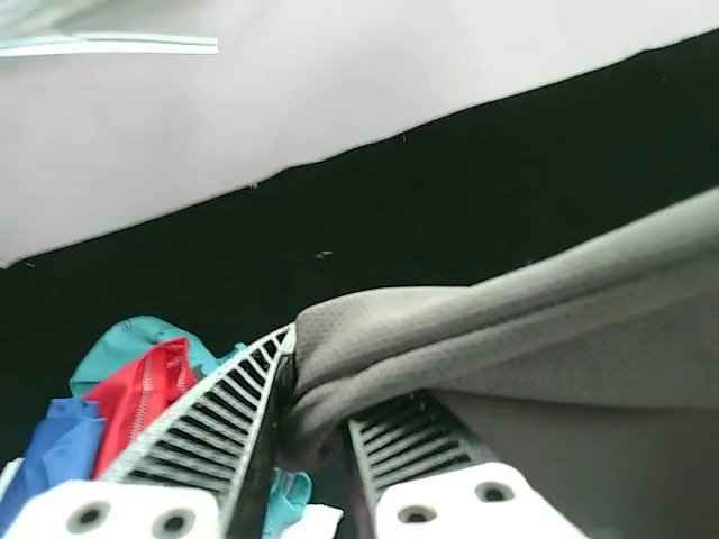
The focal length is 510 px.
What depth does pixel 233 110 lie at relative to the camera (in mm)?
474

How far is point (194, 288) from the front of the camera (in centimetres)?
46.5

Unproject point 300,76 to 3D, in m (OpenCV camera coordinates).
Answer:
(-0.054, -0.180, 0.474)

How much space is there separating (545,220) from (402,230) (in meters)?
0.126

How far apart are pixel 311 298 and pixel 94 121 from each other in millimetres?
268

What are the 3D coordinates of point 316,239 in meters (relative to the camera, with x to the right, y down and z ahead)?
(-0.039, -0.028, 0.457)

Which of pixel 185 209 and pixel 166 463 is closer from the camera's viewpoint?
pixel 166 463

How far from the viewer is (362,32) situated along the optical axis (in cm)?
46.8

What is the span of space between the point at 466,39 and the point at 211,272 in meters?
0.317

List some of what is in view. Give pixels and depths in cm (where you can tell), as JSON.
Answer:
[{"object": "white wall", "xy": [282, 91], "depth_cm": 47.3}, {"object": "grey shirt", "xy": [506, 326]}]

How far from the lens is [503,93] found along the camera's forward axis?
1.526ft

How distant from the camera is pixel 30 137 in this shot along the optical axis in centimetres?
48.5

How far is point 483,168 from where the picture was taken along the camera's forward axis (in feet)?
1.495

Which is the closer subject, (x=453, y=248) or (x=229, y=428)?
(x=229, y=428)

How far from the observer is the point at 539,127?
45.8 centimetres

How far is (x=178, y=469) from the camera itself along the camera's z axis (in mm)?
83

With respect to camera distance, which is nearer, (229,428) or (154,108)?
(229,428)

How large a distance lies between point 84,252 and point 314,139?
239 mm
